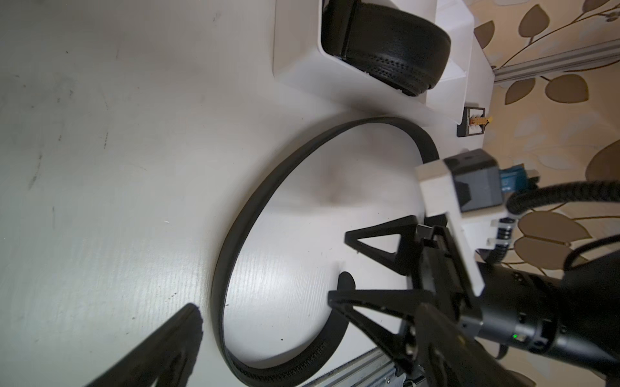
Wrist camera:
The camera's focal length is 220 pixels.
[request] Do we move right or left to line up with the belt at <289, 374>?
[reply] Left
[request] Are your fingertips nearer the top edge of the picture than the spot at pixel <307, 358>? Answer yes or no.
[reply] Yes
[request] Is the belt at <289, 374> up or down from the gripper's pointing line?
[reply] Down
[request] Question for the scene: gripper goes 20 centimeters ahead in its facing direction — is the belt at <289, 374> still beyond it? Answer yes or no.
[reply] No
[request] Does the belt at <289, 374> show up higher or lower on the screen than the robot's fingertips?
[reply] Lower
